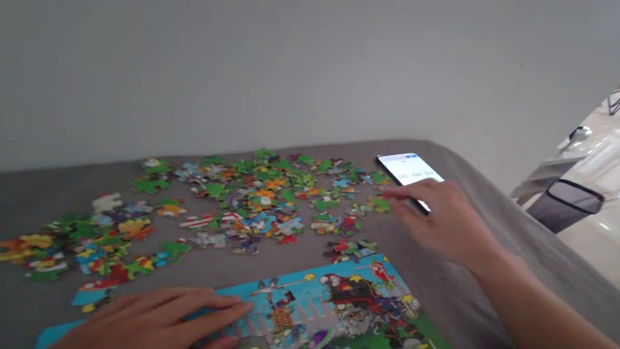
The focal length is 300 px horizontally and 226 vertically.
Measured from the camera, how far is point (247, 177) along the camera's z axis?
414 millimetres

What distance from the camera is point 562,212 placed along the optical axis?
1035mm

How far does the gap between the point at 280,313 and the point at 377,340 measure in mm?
91

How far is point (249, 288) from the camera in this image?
10.48 inches

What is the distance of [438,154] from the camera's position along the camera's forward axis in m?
0.49

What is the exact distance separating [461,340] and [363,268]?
5.04 inches

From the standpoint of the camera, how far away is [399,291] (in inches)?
10.46

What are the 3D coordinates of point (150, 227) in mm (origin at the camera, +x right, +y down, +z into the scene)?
(-160, 74, 326)

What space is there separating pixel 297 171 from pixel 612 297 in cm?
43.2

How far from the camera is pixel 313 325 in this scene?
23.4cm

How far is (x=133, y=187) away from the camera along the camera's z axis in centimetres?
37.1

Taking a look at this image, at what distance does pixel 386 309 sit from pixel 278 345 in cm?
10.4

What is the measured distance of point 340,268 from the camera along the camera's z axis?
291 mm

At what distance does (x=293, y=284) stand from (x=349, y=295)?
57 mm

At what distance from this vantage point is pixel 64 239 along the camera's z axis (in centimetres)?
30.3

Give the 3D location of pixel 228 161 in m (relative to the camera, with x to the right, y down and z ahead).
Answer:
(-0.105, -0.021, 0.436)

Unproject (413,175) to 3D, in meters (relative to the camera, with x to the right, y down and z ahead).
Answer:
(0.151, 0.001, 0.429)
